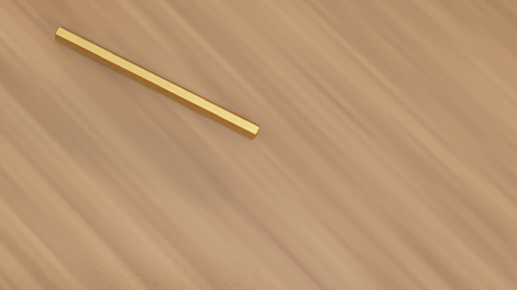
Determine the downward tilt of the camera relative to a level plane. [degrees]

76

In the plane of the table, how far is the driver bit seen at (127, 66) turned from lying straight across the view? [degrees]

27

